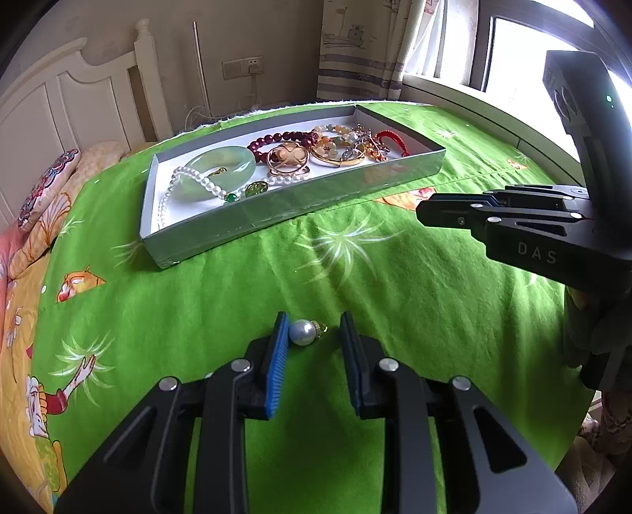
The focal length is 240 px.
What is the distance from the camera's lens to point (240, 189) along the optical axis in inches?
7.83

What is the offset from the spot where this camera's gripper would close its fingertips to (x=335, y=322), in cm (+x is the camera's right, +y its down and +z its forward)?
(1.2, 0.0, 0.1)

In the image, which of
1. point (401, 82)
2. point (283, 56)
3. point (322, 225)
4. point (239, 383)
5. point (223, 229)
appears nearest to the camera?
point (239, 383)

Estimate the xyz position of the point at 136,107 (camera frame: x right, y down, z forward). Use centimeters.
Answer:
(-72.0, -61.6, 63.1)

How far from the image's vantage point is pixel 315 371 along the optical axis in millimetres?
114

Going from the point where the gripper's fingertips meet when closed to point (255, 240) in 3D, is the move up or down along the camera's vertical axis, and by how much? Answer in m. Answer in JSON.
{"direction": "up", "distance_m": 0.049}

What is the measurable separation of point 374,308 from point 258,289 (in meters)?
0.070

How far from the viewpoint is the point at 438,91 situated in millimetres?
472

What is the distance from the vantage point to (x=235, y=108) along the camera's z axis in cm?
87.6

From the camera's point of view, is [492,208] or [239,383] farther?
[492,208]

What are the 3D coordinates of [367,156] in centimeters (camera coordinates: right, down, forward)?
(5.9, -11.5, 24.9)

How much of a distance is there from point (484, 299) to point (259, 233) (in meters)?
0.169

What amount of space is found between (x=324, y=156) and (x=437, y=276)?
0.572ft

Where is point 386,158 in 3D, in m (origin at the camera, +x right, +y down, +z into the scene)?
(0.076, -0.109, 0.236)

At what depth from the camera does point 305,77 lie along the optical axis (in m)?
0.891

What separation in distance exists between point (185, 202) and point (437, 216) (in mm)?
212

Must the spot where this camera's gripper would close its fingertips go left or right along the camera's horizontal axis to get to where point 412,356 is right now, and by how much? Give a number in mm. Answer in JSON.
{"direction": "right", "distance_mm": 53}

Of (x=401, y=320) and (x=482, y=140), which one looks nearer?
(x=401, y=320)

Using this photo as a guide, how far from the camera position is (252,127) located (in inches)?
10.63

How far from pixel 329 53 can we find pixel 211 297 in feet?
2.969

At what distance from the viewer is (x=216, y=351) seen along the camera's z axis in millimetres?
120

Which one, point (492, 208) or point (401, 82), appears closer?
point (492, 208)

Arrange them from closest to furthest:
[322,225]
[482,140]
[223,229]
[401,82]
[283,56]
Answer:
1. [223,229]
2. [322,225]
3. [482,140]
4. [401,82]
5. [283,56]

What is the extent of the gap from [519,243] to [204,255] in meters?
0.184

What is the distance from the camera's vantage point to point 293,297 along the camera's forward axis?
0.142 m

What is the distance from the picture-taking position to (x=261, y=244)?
16.8cm

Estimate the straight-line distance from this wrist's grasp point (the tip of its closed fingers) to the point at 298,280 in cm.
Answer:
3.1
